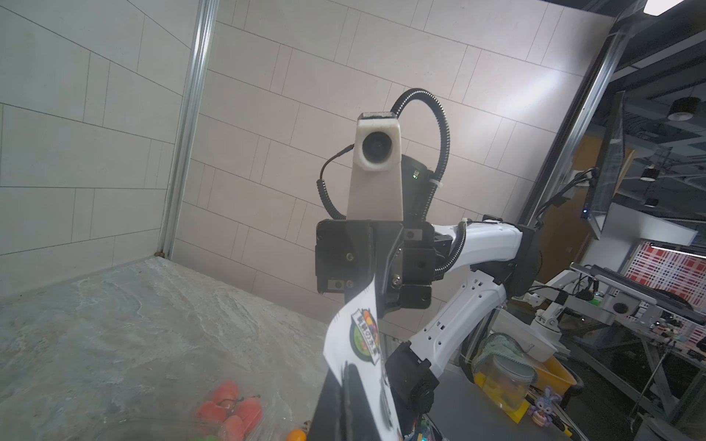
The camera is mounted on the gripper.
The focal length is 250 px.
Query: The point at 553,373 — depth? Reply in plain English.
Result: The estimated depth of the point at 553,373 from the camera is 77.4cm.
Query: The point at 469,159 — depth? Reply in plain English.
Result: The estimated depth of the point at 469,159 from the camera is 65.1cm.
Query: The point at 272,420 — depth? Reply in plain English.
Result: The estimated depth of the point at 272,420 from the camera is 40.1cm.
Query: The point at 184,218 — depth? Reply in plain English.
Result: The estimated depth of the point at 184,218 from the camera is 77.4cm.
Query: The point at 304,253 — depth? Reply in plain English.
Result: The estimated depth of the point at 304,253 from the camera is 75.1cm.
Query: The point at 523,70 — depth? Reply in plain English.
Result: The estimated depth of the point at 523,70 from the camera is 59.8cm.
